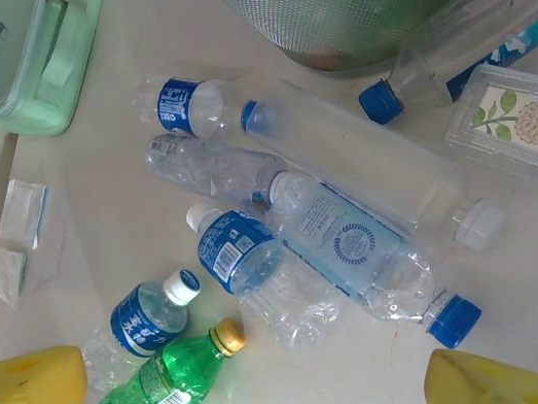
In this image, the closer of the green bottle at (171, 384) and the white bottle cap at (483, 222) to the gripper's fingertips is the white bottle cap.
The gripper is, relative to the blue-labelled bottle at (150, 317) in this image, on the right.
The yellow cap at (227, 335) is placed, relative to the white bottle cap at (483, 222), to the left in this shot.
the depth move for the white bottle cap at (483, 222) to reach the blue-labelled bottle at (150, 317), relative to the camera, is farther
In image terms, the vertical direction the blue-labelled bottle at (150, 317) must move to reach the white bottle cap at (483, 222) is up.
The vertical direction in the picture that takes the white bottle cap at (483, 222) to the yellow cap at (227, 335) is down.
